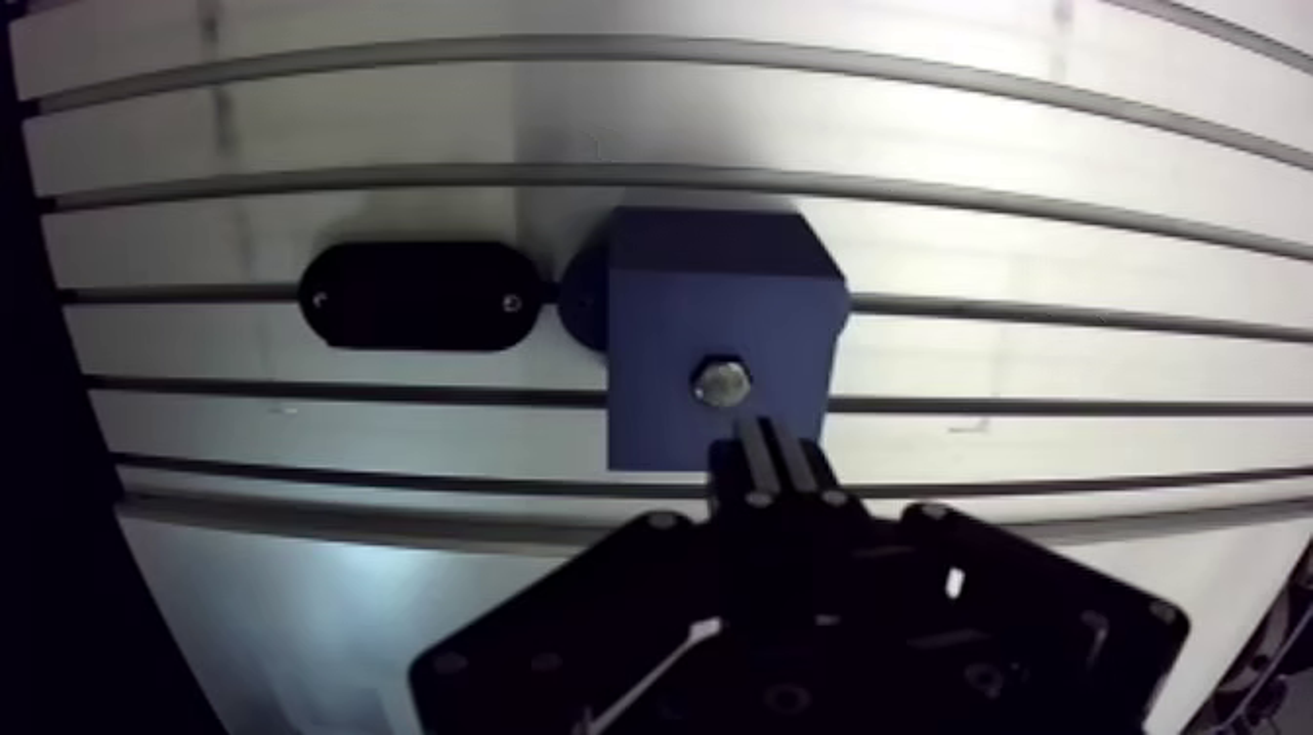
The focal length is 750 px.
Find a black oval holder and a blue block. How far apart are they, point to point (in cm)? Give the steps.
Black oval holder: pixel (419, 296), depth ≈ 29.1 cm
Blue block: pixel (675, 323), depth ≈ 23.5 cm
Difference in the image plane ≈ 9.9 cm
Depth difference = 29.1 - 23.5 = 5.6 cm
Total distance = √(difference in the image plane² + depth difference²) = √(9.9² + 5.6²) = 11.4 cm
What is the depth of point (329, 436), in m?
0.342
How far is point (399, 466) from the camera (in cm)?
34.9
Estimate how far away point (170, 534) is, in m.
0.360
